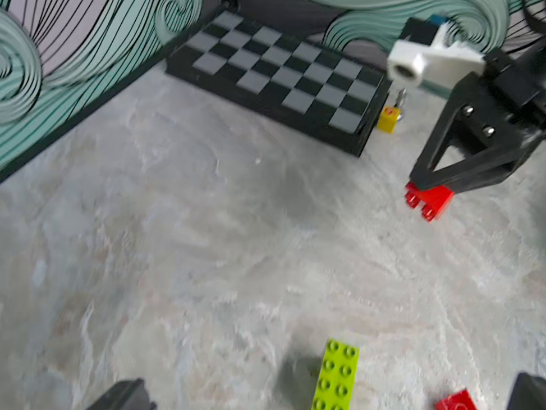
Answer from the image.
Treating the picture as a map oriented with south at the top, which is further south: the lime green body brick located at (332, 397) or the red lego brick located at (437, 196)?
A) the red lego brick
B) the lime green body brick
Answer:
A) the red lego brick
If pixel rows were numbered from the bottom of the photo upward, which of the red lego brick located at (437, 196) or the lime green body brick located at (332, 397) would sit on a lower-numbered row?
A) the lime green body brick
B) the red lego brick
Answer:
A) the lime green body brick
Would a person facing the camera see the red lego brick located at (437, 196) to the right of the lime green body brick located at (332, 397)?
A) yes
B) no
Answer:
B) no
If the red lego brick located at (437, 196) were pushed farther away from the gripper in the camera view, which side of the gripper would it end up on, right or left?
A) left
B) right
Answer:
B) right
